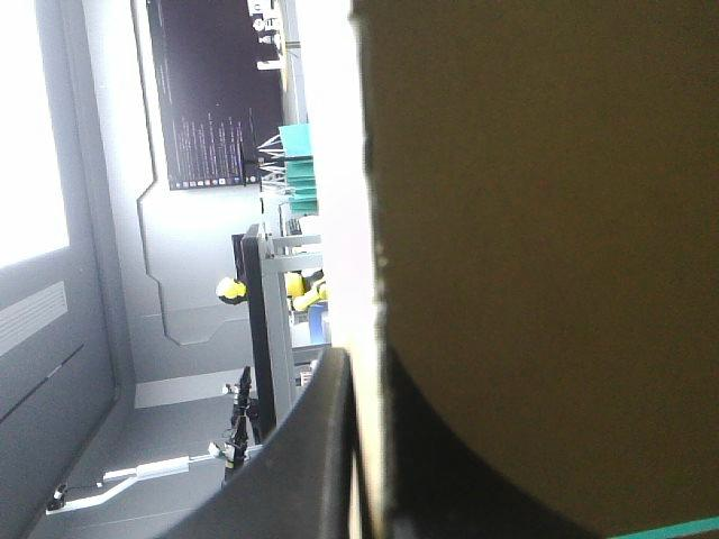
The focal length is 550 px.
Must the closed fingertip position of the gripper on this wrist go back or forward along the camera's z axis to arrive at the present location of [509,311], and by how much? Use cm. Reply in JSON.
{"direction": "back", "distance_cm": 2.6}

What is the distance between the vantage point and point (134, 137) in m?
4.341

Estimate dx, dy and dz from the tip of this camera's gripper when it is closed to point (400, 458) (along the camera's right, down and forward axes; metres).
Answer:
(0.005, -0.002, -0.045)

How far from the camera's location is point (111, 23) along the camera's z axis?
4208 millimetres

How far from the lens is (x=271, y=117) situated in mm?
4339

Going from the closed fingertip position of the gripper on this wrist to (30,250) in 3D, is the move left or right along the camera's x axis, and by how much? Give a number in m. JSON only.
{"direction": "left", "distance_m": 2.046}

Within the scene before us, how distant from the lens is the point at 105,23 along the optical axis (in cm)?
420.5

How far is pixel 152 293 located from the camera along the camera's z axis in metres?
4.497

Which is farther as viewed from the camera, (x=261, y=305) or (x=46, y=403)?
(x=46, y=403)

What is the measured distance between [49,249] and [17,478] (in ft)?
4.651

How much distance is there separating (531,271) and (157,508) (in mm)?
3996

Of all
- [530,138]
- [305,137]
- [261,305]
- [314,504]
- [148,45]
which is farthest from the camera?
[148,45]

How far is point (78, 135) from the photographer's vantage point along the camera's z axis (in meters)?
4.293

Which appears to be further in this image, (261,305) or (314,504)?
(261,305)

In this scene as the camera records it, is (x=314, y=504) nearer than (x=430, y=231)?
Yes

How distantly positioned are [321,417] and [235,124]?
14.633ft

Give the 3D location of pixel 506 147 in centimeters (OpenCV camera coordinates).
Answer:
(2.4, -1.5, 8.8)

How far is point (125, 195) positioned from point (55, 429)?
1.764 meters

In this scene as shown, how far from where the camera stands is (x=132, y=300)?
449.1cm

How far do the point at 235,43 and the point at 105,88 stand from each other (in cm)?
105.2

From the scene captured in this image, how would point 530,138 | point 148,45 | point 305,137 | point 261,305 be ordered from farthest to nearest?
point 148,45, point 305,137, point 261,305, point 530,138

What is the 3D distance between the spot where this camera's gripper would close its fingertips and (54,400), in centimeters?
408.6

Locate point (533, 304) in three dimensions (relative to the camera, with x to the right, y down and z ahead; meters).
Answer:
(0.030, 0.011, 0.095)

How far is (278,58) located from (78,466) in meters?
3.200

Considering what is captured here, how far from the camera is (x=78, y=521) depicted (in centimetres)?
347.6

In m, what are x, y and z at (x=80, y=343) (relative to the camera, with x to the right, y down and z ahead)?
(-1.946, 0.719, 3.971)

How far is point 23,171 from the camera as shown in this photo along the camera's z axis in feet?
11.714
